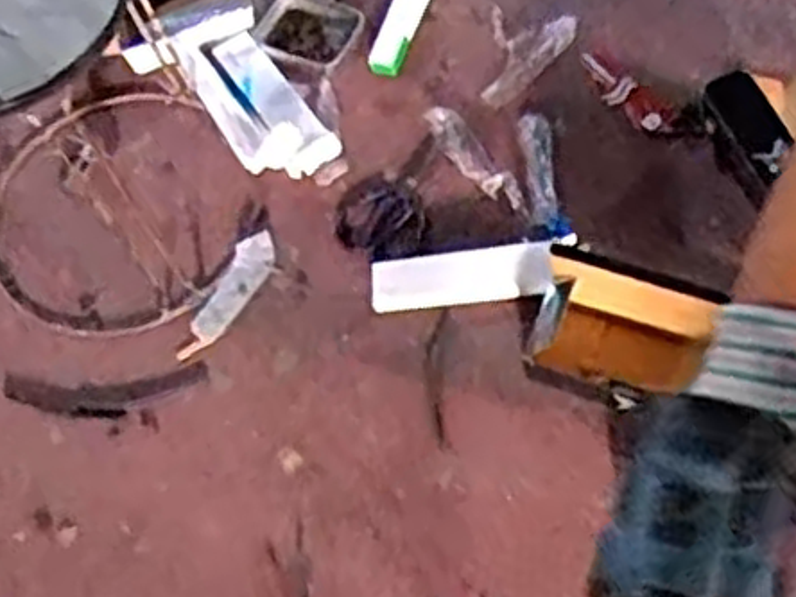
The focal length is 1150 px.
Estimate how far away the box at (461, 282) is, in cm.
143.0
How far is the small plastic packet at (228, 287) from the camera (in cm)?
146.6
